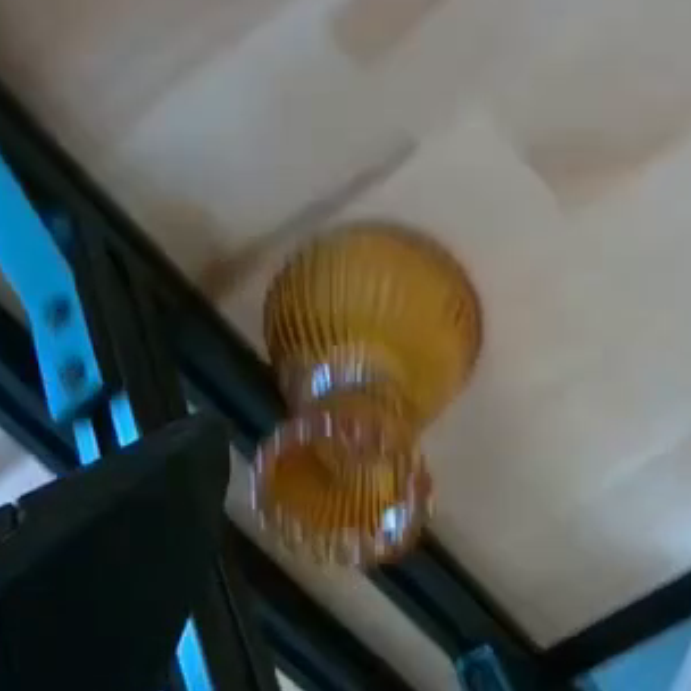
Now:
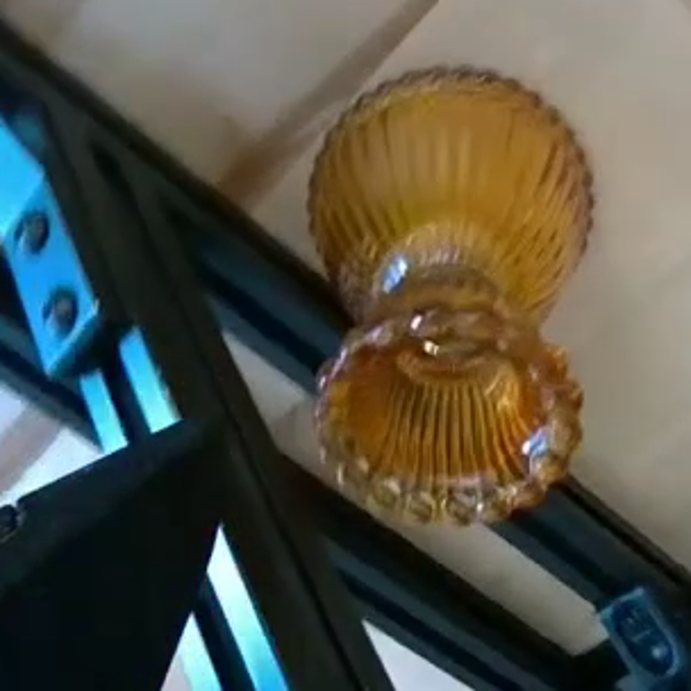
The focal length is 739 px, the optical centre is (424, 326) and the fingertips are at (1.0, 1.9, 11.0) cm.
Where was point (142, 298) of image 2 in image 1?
[130, 369]
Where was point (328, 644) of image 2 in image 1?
[240, 659]
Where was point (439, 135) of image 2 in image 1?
[370, 274]
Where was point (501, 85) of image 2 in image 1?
[423, 244]
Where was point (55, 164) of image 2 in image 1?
[78, 257]
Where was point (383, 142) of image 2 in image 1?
[327, 272]
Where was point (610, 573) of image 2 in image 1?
[468, 635]
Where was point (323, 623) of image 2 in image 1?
[239, 644]
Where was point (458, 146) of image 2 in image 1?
[382, 284]
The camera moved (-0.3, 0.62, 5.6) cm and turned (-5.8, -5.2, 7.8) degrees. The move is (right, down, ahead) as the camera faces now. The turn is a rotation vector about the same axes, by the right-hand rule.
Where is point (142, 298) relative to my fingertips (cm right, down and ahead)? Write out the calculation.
Same point in image 1: (130, 369)
Lens distortion: small
Corrected for the turn = (130, 369) rotated by (5.8, 5.2, -7.8) degrees = (209, 328)
Shift in x = 209 - 142 = 67 px
Pixels from centre = 209 - 424 = -215 px
Depth = (focal length · move right - pixels from centre · move ahead) / shift = (739 · (-0.3) - (-215) · 5.6) / 67 = (-221.7 - (-1204)) / 67 = 982.3 / 67 = 14.7 cm
Right of the camera = (x - centre x) · depth / focal length = (142 - 424) · 14.7 / 739 = -5.6 cm
Down from the camera = (y - centre y) · depth / focal length = (298 - 326) · 14.7 / 739 = -0.6 cm
From the fingertips = (right, down, depth) - fingertips = (-5.6, -0.6, 14.7) - (1.0, 1.9, 11.0) = (-6.6, -2.5, 3.7) cm
Between the fingers? no
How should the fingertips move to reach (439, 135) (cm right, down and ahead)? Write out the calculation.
Same point in image 1: (370, 274)
Lens distortion: small
Corrected for the turn = (370, 274) rotated by (5.8, 5.2, -7.8) degrees = (425, 202)
Shift in y = 202 - 135 = 67 px
Pixels from centre = 202 - 326 = -124 px
Depth = (focal length · move down - pixels from centre · move ahead) / shift = (739 · 0.62 - (-124) · 5.6) / 67 = (458.18 - (-694.4)) / 67 = 1152.58 / 67 = 17.2 cm
Right of the camera = (x - centre x) · depth / focal length = (439 - 424) · 17.2 / 739 = 0.3 cm
Down from the camera = (y - centre y) · depth / focal length = (135 - 326) · 17.2 / 739 = -4.4 cm
From the fingertips = (right, down, depth) - fingertips = (0.3, -4.4, 17.2) - (1.0, 1.9, 11.0) = (-0.7, -6.3, 6.2) cm
Between the fingers? no
